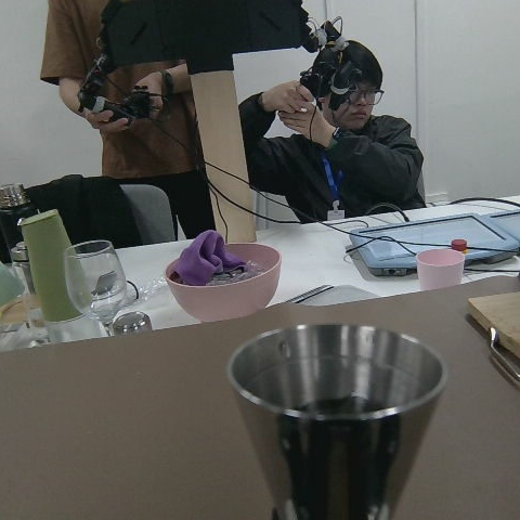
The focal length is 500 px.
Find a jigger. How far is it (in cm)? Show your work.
Pixel: (351, 459)
Edges: (245, 421), (428, 421)
Apparent span = 428 - 245 = 183 px
Physical span ≈ 7.8 cm
Depth = focal length * physical span / apparent span = 500 * 7.8 / 183 = 21.3 cm
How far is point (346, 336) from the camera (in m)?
0.267
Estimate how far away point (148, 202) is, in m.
1.379
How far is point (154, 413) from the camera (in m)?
0.472
